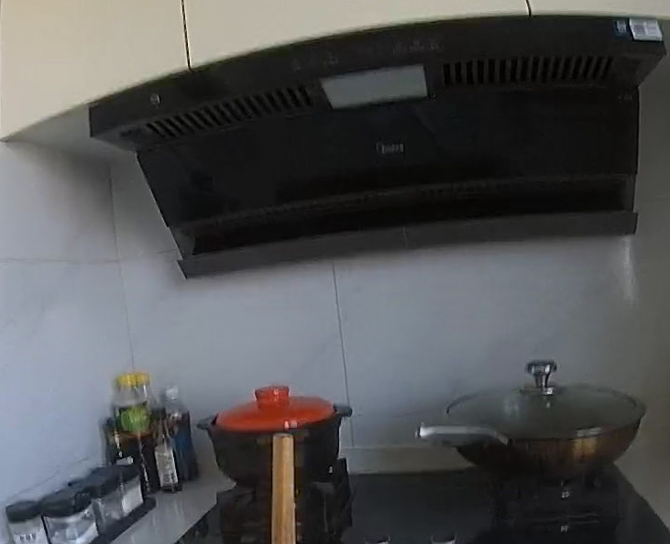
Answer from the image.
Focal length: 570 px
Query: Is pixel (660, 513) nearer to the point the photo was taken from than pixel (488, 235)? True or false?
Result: True
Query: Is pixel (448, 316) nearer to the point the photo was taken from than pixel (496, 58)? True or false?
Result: False
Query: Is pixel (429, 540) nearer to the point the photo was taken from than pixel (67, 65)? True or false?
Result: True
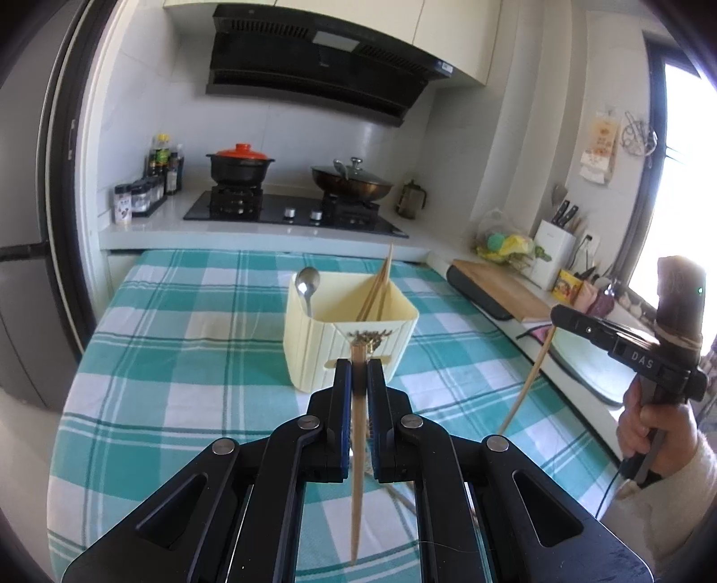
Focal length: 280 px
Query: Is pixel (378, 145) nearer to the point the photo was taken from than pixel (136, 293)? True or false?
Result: False
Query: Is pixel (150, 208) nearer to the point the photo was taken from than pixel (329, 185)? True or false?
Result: True
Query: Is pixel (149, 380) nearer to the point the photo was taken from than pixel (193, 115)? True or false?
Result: True
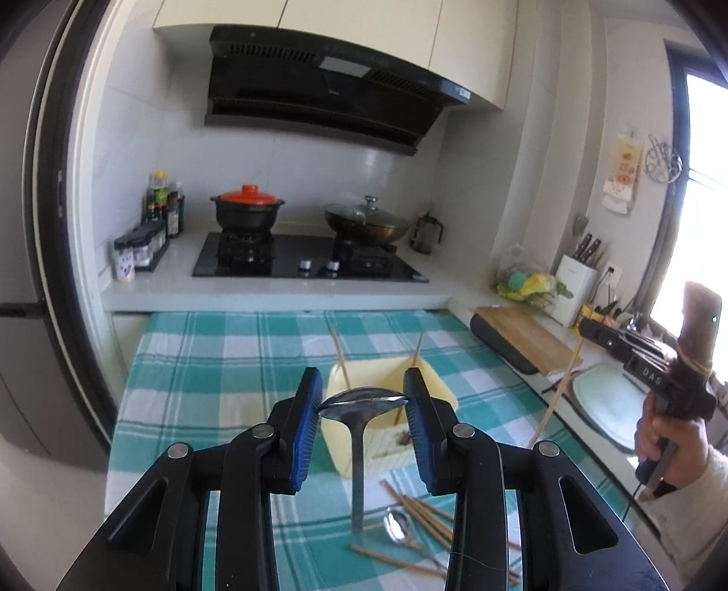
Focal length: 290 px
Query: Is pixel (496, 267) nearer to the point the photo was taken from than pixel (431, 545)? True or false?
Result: False
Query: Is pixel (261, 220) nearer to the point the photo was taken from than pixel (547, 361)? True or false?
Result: False
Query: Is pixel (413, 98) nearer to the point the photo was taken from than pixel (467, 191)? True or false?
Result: True
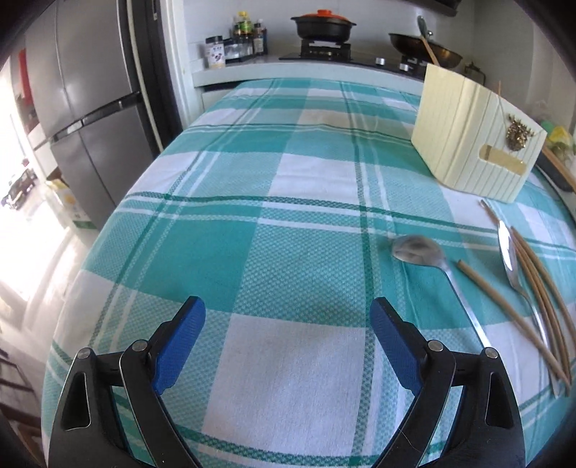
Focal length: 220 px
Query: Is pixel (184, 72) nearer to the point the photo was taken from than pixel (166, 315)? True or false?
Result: False
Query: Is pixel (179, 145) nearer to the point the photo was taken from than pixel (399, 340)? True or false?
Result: False
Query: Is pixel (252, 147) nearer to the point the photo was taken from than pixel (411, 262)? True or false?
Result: False
